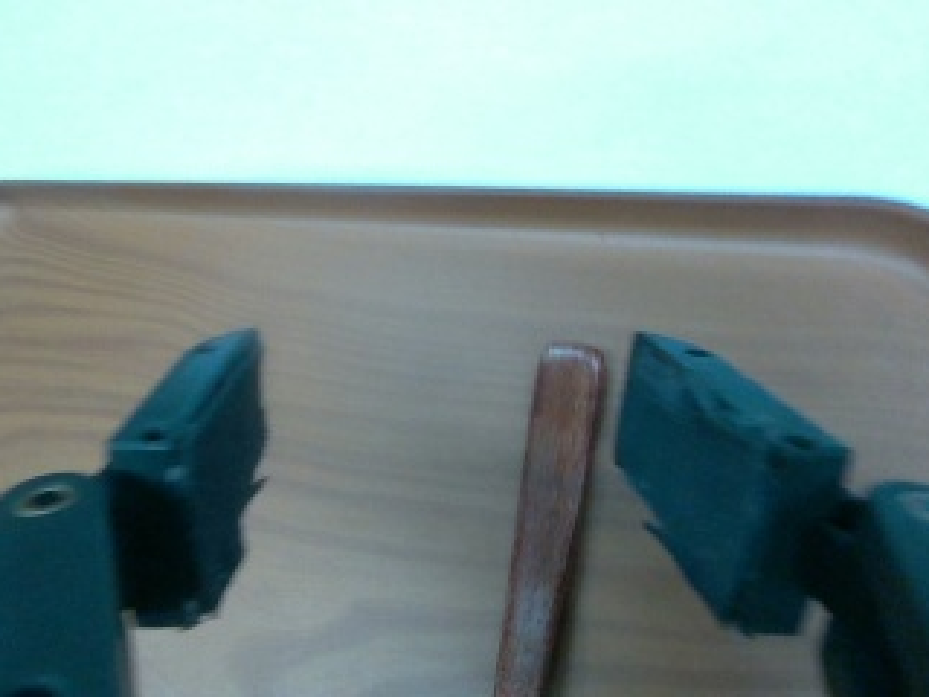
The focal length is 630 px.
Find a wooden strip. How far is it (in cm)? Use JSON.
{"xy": [567, 410], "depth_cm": 15.8}
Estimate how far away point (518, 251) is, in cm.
18.4
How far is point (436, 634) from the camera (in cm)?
15.0
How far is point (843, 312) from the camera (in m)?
0.146
